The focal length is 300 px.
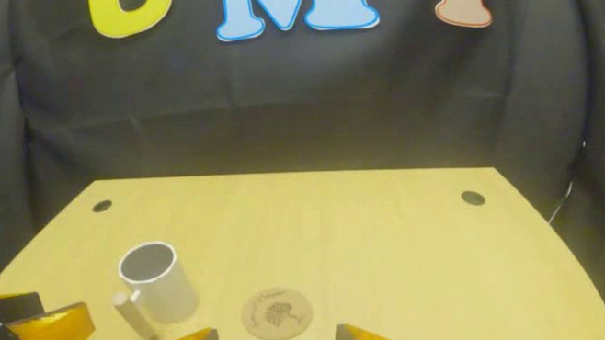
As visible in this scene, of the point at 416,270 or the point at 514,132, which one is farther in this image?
the point at 514,132

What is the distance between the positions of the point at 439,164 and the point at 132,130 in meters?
0.82

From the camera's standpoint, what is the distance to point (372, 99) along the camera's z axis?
62.3 cm

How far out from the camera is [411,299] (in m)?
0.35

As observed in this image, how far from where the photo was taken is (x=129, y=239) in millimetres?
480

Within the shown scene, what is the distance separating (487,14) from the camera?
469mm

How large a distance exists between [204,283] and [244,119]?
17.64 inches

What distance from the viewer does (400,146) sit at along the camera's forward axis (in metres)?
0.66

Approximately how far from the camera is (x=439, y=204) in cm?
54.5

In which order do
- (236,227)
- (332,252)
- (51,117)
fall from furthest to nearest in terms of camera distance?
(51,117)
(236,227)
(332,252)

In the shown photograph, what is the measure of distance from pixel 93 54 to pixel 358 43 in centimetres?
70.4

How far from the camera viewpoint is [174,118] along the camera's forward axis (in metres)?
0.70

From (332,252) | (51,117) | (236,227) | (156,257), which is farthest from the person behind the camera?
(51,117)

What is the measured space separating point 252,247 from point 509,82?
692mm

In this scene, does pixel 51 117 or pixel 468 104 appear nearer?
pixel 468 104

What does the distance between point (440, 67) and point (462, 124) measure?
159mm

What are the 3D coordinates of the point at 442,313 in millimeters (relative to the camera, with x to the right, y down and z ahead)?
(190, 206, 313)

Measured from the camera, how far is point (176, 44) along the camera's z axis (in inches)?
24.24

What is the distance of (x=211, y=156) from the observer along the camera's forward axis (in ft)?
2.45

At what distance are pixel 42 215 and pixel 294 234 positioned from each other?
104.7 centimetres

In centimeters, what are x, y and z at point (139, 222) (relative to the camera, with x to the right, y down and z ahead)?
(-33.7, 12.0, 53.6)

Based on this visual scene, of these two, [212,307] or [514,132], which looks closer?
[212,307]

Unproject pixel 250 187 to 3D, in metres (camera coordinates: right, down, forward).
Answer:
(-0.118, 0.046, 0.665)
